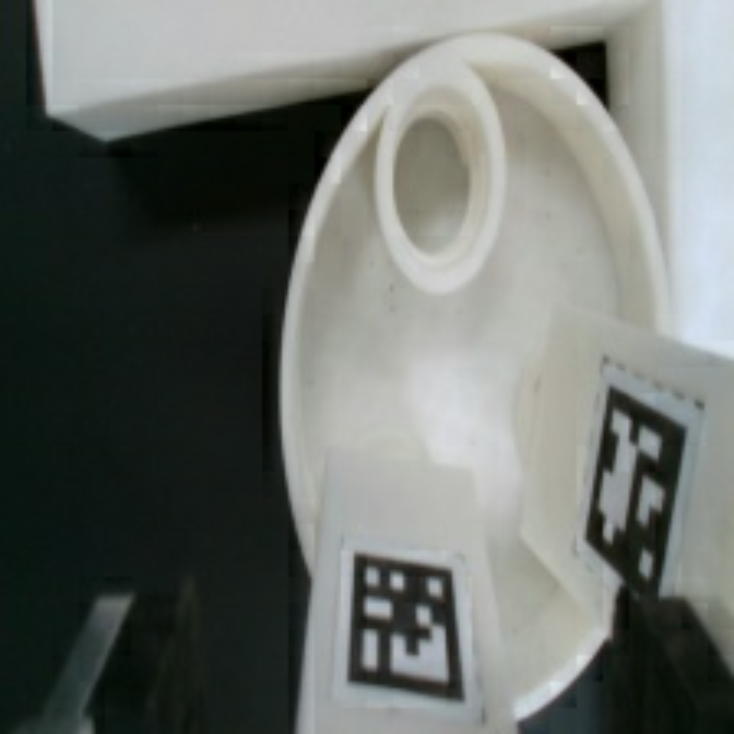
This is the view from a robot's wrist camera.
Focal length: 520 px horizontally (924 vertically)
[request] the white tagged leg at pixel (x=411, y=617) vs the round white seat at pixel (x=394, y=362), which is further away
Use a full sentence.
[reply] Comparing the round white seat at pixel (x=394, y=362) and the white tagged leg at pixel (x=411, y=617), the more distant object is the round white seat.
[request] Quick one: depth of point (x=21, y=368)? In centimetres, please. No need to be exact. Use a full sentence.
[reply] The camera is separated from point (x=21, y=368) by 16 cm.
[request] Order point (x=208, y=145) and point (x=689, y=558) by distance to the camera: which is closest? Use a full sentence.
[reply] Of point (x=689, y=558) and point (x=208, y=145), the one nearer the lens is point (x=689, y=558).
